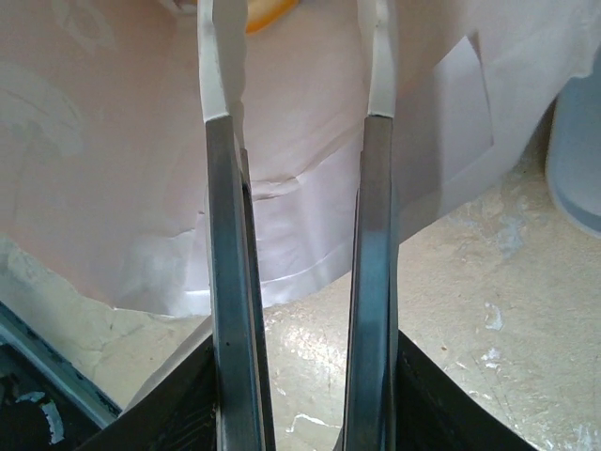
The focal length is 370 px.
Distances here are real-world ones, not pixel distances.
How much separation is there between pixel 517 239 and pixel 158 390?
0.192 meters

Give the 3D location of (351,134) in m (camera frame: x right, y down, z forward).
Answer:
(0.030, -0.052, 0.215)

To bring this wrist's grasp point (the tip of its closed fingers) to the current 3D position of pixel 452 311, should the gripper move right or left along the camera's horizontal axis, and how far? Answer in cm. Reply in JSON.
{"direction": "right", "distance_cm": 8.4}

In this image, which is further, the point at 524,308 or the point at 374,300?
the point at 524,308

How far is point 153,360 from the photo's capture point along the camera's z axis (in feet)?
0.986

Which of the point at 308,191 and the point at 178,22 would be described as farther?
the point at 178,22

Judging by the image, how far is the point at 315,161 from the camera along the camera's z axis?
0.221 metres

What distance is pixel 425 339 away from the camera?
21.3 cm

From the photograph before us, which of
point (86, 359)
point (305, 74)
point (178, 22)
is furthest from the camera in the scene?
point (86, 359)

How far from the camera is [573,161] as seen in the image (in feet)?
0.594

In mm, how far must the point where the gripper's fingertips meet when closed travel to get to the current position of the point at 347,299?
140

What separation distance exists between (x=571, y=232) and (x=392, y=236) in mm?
152

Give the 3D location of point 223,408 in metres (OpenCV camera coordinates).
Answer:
(-0.016, 0.037, 0.074)

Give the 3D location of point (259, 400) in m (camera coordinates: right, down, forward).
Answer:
(-0.008, 0.037, 0.076)

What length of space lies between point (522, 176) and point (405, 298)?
92mm

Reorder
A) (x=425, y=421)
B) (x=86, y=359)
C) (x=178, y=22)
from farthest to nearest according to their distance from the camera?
1. (x=86, y=359)
2. (x=178, y=22)
3. (x=425, y=421)

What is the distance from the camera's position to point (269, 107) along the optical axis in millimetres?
227

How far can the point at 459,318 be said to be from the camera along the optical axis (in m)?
0.205

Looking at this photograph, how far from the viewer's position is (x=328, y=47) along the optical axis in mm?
221

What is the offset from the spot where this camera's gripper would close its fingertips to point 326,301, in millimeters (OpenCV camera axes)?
(15, 18, 143)

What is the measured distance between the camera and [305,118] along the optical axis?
22.4 cm

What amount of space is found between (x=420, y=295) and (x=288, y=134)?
4.87 inches

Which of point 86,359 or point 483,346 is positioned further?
point 86,359

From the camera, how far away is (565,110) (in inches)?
7.11

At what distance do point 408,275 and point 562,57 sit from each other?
0.439 feet

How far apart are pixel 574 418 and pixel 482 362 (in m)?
0.047

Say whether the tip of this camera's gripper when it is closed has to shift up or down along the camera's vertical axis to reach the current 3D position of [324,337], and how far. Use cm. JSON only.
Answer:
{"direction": "down", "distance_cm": 4.2}
